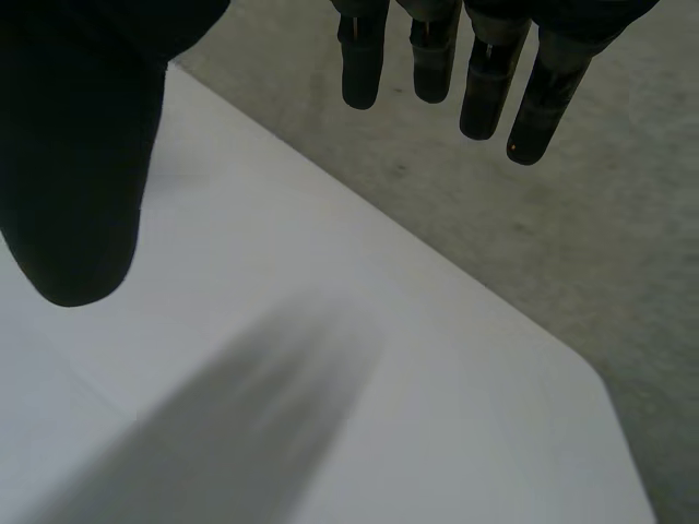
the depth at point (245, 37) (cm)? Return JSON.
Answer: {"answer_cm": 70.1}
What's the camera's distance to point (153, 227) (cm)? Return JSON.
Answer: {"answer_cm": 35.3}
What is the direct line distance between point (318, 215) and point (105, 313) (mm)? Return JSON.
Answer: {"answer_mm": 327}
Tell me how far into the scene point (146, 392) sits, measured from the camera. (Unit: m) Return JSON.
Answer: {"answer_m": 0.237}
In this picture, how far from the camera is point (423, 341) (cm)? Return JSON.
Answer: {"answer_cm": 44.4}
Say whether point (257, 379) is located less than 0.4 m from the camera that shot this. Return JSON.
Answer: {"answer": true}
